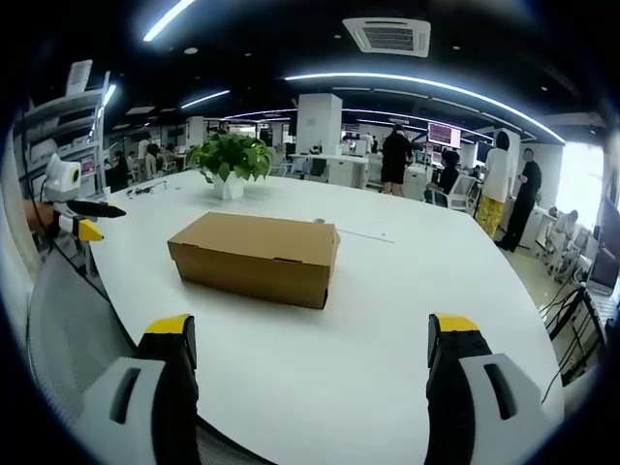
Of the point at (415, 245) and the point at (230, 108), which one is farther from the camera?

the point at (230, 108)

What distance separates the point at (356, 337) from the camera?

0.9 feet

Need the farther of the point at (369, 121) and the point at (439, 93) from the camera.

the point at (369, 121)

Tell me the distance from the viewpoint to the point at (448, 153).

7.3 feet

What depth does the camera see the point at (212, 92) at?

13.7 feet

